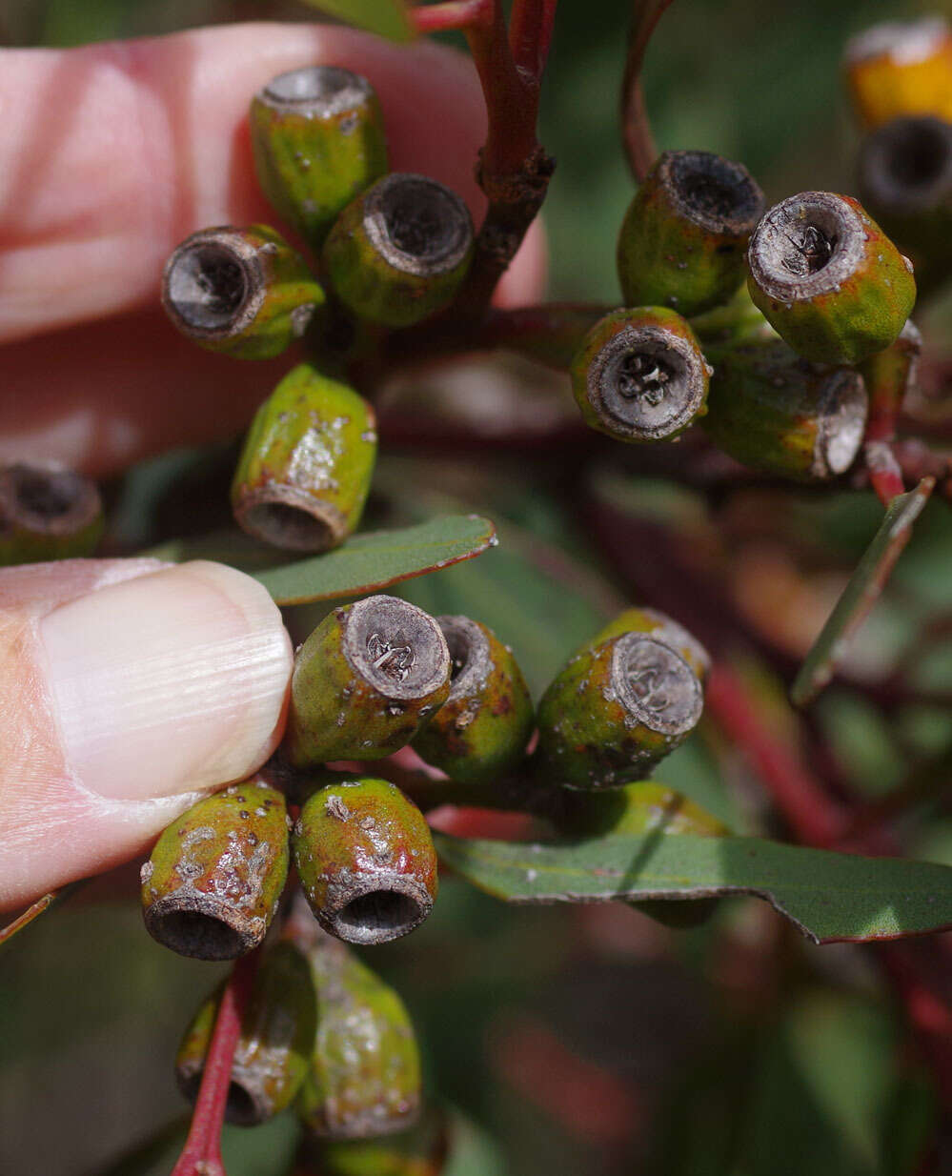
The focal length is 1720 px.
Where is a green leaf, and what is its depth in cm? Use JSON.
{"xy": [379, 560], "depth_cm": 11.0}
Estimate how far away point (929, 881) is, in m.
0.104
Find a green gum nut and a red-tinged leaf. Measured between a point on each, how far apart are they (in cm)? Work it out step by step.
Green gum nut: at (357, 1053), depth ≈ 11.6 cm
Red-tinged leaf: at (860, 593), depth ≈ 9.7 cm
Difference across the image ≈ 4.3 cm
Depth difference = 11.6 − 9.7 = 1.9 cm
Straight-line distance = √(difference across the image² + depth difference²) = √(4.3² + 1.9²) = 4.7 cm
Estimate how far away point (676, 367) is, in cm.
10.3
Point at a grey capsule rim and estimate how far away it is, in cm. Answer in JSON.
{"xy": [781, 241], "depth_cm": 9.9}
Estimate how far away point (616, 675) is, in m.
0.104
